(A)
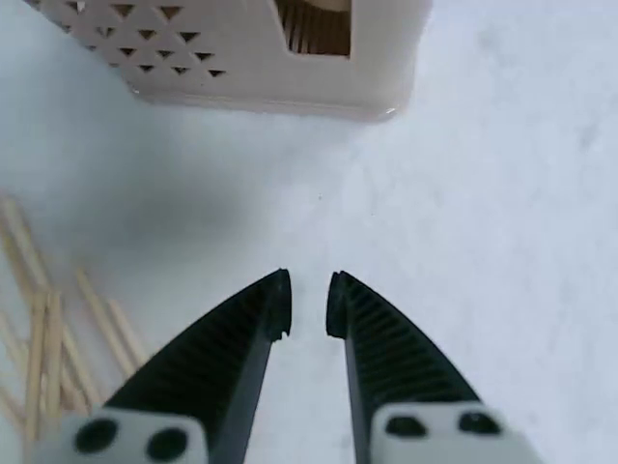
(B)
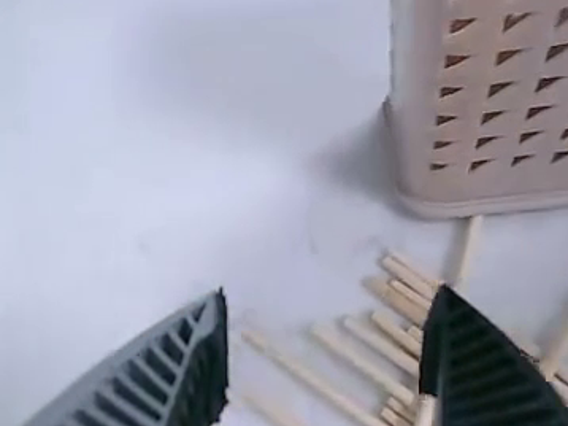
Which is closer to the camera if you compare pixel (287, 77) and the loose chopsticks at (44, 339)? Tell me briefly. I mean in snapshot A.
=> Going with pixel (287, 77).
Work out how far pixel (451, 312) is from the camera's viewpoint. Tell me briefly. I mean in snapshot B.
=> Depth: 12.3cm.
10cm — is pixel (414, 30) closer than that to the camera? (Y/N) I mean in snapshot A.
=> N
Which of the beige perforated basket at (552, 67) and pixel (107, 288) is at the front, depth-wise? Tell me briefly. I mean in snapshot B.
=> The beige perforated basket at (552, 67) is in front.
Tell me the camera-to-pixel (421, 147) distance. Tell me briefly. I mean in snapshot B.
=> Looks like 26.8cm.
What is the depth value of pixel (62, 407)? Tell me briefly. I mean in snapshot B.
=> 9.9cm.
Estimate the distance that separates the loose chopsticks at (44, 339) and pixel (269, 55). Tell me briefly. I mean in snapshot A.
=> That's roughly 17.5cm.
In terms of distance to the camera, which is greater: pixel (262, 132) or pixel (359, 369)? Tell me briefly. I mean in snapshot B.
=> pixel (262, 132)
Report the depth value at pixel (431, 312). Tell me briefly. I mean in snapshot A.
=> 20.2cm or so.
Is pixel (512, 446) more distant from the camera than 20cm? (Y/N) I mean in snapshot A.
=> N
